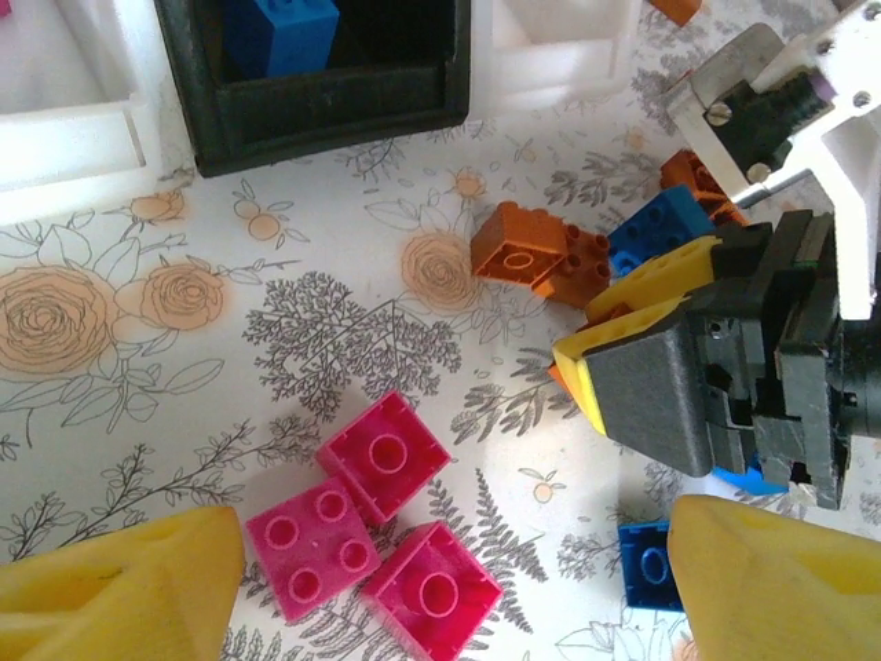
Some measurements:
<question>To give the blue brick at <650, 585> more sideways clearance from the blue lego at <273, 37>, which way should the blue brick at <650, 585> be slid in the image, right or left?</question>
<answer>right</answer>
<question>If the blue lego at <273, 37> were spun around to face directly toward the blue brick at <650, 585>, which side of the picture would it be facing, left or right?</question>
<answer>right</answer>
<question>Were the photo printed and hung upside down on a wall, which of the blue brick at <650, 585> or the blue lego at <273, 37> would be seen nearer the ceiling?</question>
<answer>the blue brick</answer>
